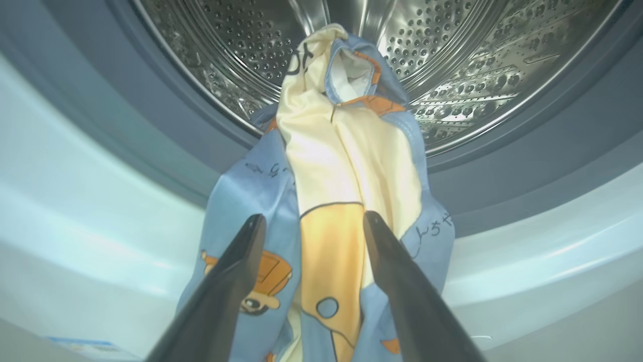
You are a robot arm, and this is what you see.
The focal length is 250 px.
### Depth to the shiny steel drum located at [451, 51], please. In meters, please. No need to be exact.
roughly 0.38 meters

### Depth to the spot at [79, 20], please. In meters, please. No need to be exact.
roughly 0.09 meters

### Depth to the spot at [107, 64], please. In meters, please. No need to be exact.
roughly 0.10 meters

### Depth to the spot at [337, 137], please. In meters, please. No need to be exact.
roughly 0.14 meters

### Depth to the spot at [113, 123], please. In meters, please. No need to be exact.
roughly 0.10 meters

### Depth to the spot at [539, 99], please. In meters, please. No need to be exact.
roughly 0.17 meters

